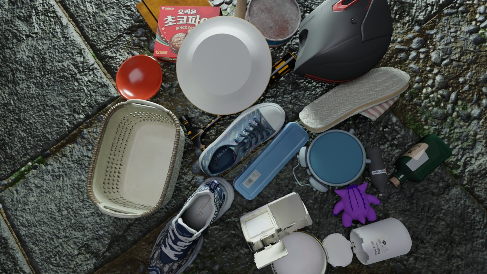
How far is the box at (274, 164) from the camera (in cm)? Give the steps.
Edges: (302, 128), (240, 193)
Real span ≈ 21.0 cm
Apparent span = √((302 - 240)² + (193 - 128)²) = 90 px
Focal length ≈ 350 px
Depth = focal length · real span / apparent span = 350 · 21.0 / 90 = 81.7 cm
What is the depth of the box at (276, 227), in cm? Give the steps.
Edges: (248, 243), (309, 215)
Real span ≈ 13.8 cm
Apparent span = √((309 - 248)² + (243 - 215)²) = 67 px
Depth = focal length · real span / apparent span = 350 · 13.8 / 67 = 72.1 cm
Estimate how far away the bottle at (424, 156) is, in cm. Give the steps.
Edges: (393, 184), (443, 141)
Real span ≈ 14.1 cm
Apparent span = √((443 - 393)² + (184 - 141)²) = 66 px
Depth = focal length · real span / apparent span = 350 · 14.1 / 66 = 74.8 cm
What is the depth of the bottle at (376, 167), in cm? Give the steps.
Edges: (372, 146), (382, 196)
Real span ≈ 11.0 cm
Apparent span = √((382 - 372)² + (196 - 146)²) = 51 px
Depth = focal length · real span / apparent span = 350 · 11.0 / 51 = 75.5 cm
